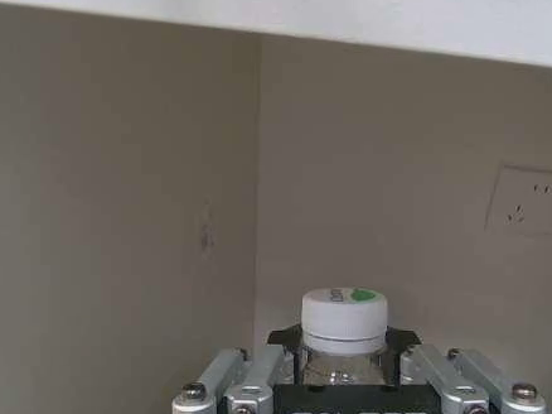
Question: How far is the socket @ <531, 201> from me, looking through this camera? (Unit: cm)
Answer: About 53.5 cm.

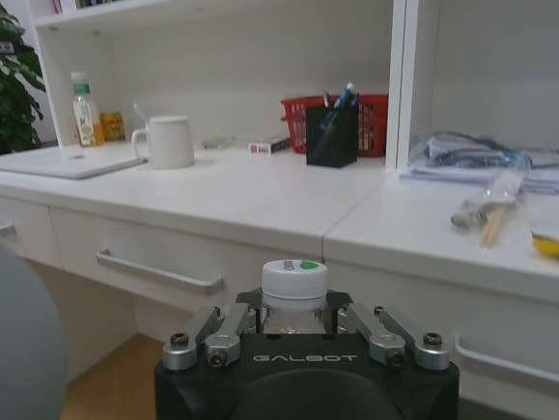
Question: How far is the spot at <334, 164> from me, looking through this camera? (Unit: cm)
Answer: About 70.4 cm.

